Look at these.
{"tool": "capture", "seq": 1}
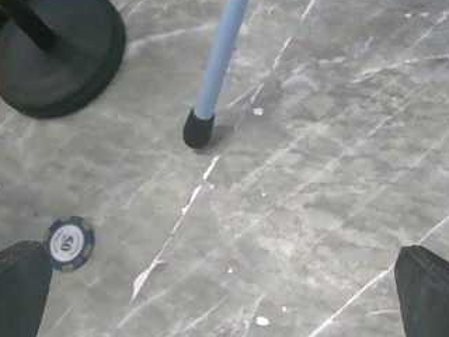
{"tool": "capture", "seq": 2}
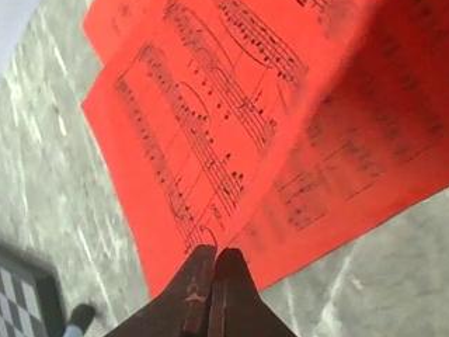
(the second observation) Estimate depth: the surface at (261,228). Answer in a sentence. It's about 31.4 cm away.
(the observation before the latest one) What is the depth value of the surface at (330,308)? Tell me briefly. Close to 36.1 cm.
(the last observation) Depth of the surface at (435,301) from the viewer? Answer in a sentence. I'd estimate 23.6 cm.
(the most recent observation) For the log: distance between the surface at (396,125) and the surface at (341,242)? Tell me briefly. About 6.4 cm.
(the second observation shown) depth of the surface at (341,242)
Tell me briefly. Roughly 27.0 cm.
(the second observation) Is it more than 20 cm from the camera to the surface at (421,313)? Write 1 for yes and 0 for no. 1
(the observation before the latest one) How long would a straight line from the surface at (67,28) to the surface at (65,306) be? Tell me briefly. Close to 21.4 cm.
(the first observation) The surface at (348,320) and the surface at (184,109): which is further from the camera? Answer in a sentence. The surface at (184,109) is the farther one.
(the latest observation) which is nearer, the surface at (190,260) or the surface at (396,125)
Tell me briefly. The surface at (190,260).
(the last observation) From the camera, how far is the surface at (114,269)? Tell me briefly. 48.3 cm.
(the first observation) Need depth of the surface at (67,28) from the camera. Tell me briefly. Maybe 48.1 cm.
